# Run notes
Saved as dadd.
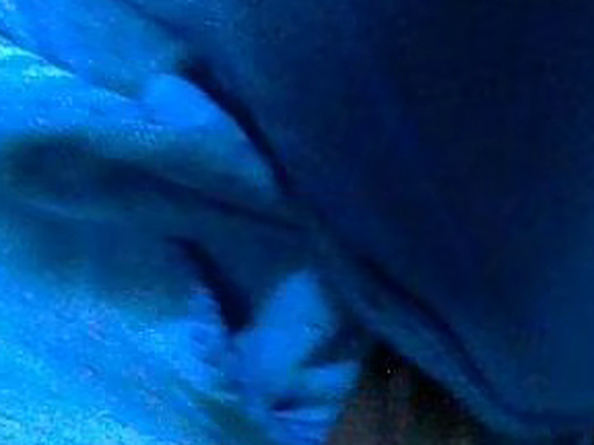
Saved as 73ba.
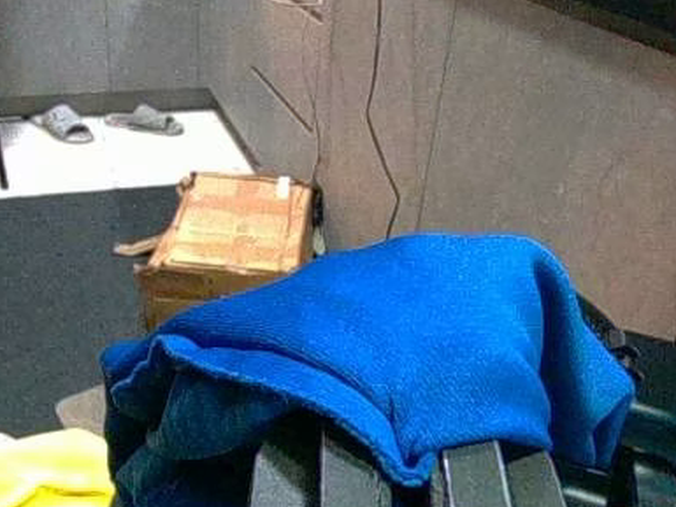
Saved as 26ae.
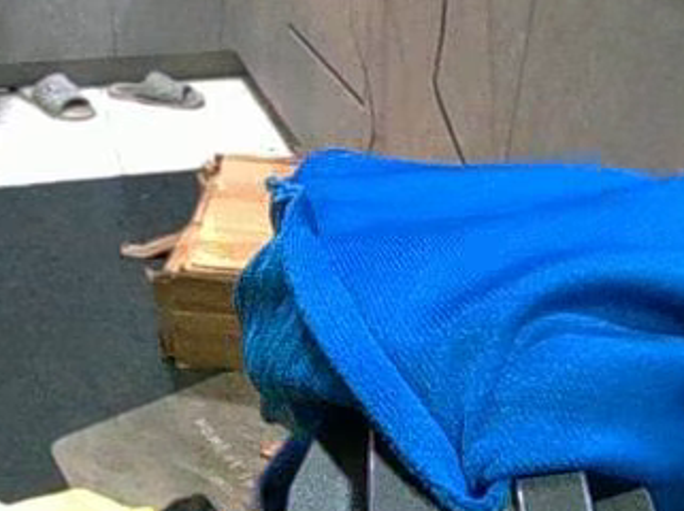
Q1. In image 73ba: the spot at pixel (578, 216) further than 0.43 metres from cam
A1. yep

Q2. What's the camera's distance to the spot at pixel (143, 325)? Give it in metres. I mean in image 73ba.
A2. about 1.282 metres

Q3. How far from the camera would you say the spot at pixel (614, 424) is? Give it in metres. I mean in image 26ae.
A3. about 0.077 metres

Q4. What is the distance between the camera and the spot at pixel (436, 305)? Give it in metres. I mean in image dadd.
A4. about 0.071 metres

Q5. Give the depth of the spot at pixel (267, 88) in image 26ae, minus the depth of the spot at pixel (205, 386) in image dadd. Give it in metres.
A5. 1.726 metres

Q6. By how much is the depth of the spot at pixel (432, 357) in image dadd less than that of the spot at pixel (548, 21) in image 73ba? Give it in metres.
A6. 0.733 metres

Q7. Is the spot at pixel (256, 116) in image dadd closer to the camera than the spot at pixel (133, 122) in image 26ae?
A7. yep

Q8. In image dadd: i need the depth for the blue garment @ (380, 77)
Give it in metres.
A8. about 0.068 metres

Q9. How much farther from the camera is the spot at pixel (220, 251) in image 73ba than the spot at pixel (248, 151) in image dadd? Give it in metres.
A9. 1.114 metres

